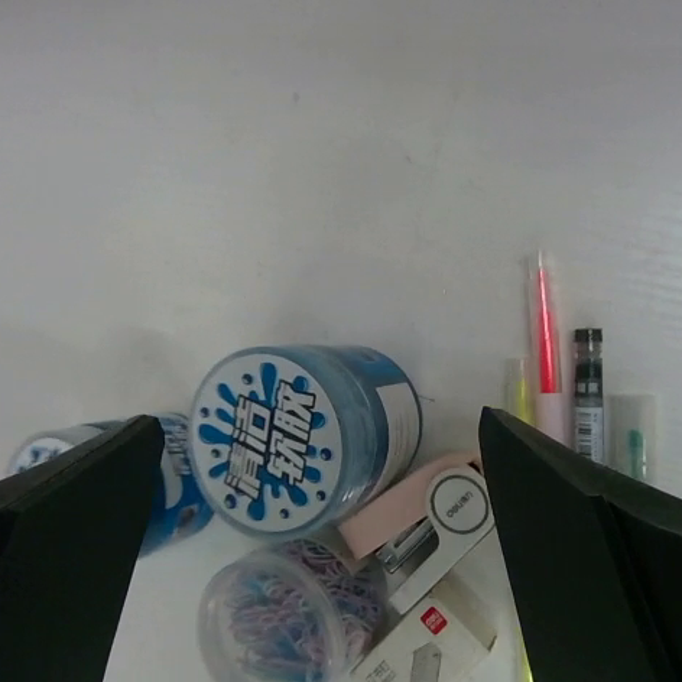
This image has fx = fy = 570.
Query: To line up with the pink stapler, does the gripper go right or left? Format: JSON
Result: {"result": "right"}
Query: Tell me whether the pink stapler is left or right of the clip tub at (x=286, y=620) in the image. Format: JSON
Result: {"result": "right"}
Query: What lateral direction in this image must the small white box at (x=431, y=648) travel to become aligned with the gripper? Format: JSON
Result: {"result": "left"}
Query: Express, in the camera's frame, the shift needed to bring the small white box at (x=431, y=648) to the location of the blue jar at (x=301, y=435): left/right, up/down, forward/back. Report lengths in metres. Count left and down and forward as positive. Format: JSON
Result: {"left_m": 0.048, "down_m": -0.089, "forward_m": -0.039}
